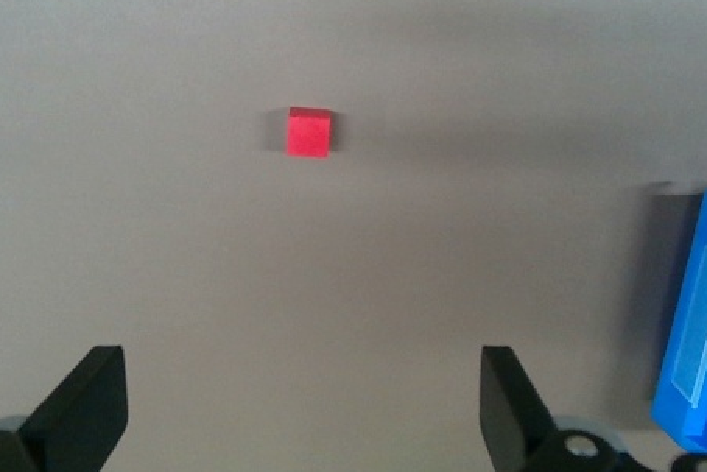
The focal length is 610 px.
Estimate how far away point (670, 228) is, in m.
0.57
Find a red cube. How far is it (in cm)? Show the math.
Position in the image: (309, 128)
Endpoints: (307, 156), (310, 110)
Span in the image = sqrt((310 - 307)^2 + (156 - 110)^2) = 46 px
True span: about 3.9 cm
Distance = focal length * true span / span in the image = 610 * 3.9 / 46 = 51.7 cm
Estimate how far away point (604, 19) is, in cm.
51.4
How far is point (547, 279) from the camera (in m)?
0.58
